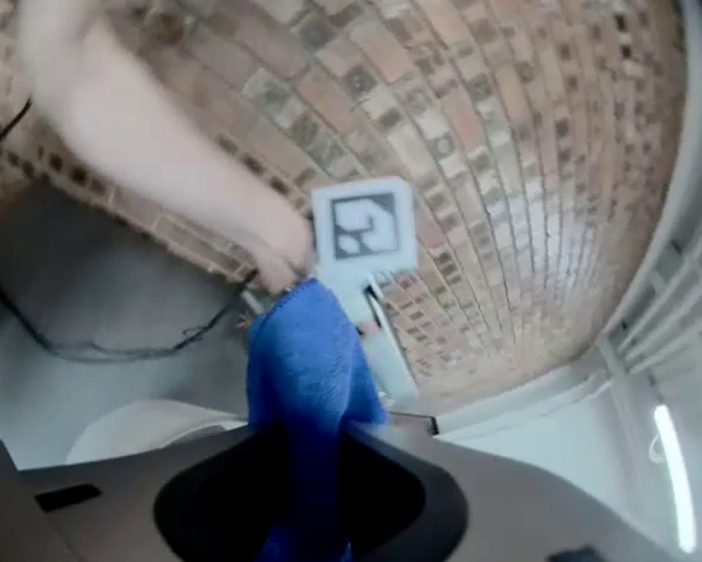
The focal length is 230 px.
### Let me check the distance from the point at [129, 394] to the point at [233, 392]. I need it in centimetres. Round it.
Approximately 22 centimetres

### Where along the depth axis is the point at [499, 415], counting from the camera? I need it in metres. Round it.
Approximately 2.61 metres

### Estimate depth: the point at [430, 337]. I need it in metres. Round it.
Approximately 1.05 metres

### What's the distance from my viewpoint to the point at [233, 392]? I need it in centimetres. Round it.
Approximately 43 centimetres

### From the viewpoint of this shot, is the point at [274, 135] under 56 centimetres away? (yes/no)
Yes

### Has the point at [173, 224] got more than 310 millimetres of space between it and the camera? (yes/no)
Yes

